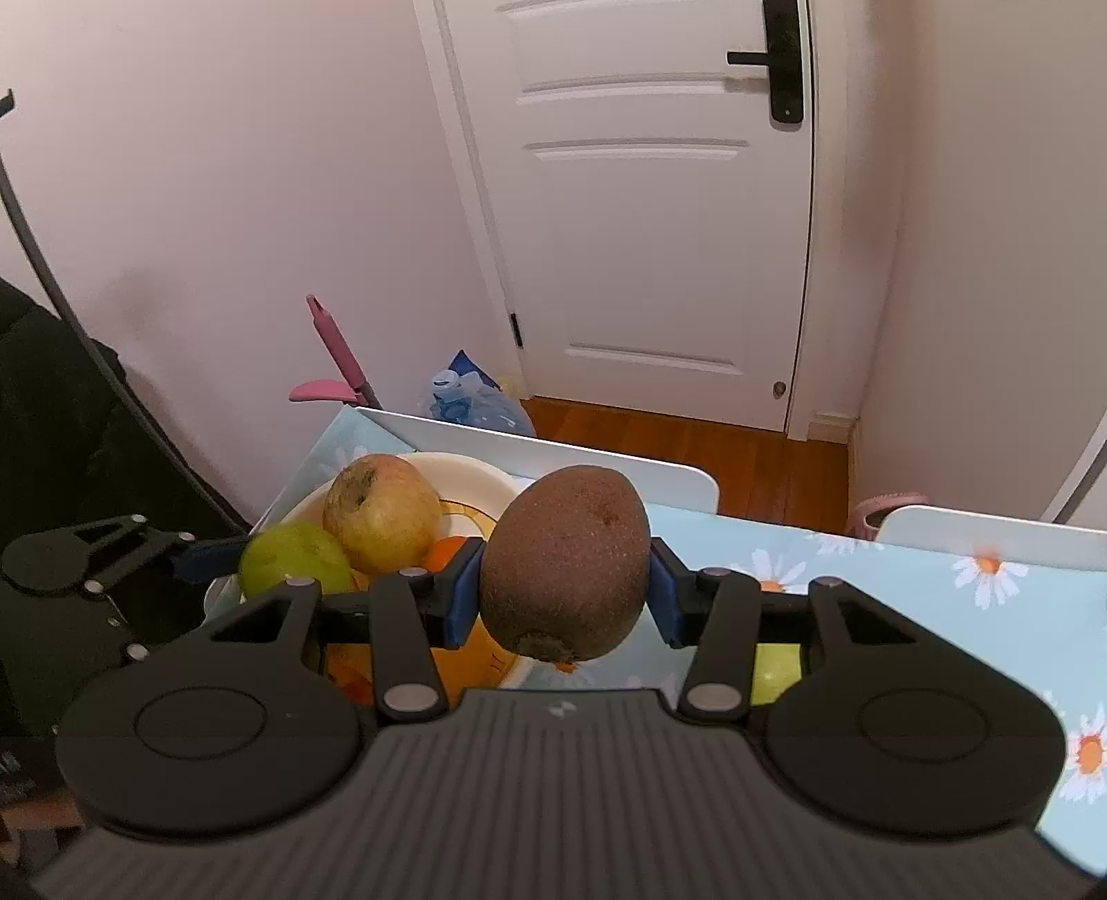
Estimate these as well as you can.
Moving the kiwi over to the blotchy yellow apple seen at (x=382, y=511) requires a horizontal shift in the frame to the left.
toward the kiwi, the camera-relative depth direction for the green apple seen at (x=290, y=548): closer
In the frame, the green apple seen at (x=290, y=548) relative to the kiwi is on the left.
the depth move for the kiwi to reach the blotchy yellow apple seen at (x=382, y=511), relative to the camera, is farther
